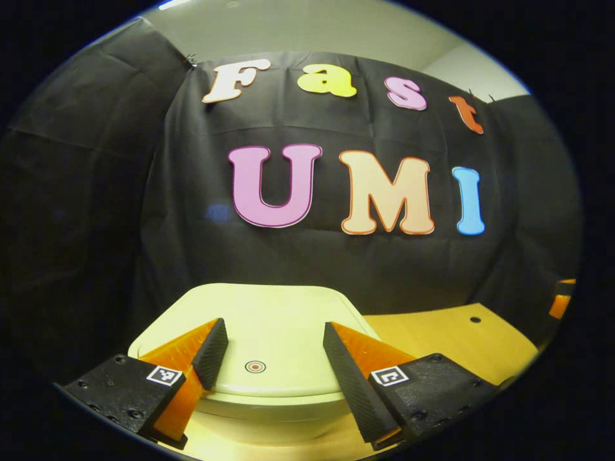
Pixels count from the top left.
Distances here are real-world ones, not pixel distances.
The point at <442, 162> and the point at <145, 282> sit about one hundred twenty-eight centimetres from each other.
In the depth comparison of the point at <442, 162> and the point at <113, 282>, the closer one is the point at <113, 282>.
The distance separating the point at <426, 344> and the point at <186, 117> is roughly one hundred twenty-five centimetres.
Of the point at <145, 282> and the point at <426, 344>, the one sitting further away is the point at <145, 282>.
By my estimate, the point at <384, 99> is sixty centimetres from the camera.
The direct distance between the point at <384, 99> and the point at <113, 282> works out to one hundred twenty-three centimetres.
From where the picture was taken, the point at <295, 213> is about sixty-three centimetres away.
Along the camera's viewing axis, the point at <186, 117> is fifty-nine centimetres out.
